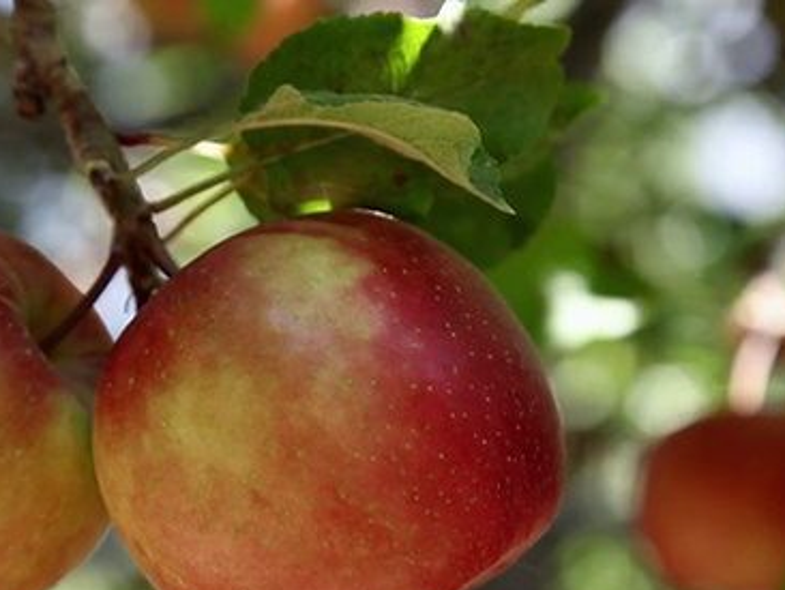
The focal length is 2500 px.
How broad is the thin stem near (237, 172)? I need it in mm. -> 2 mm.
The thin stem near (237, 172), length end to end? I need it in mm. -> 35 mm.
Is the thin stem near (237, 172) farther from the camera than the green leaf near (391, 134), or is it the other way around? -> The thin stem.
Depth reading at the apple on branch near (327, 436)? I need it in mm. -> 380 mm.
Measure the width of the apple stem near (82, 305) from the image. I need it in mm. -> 3 mm.
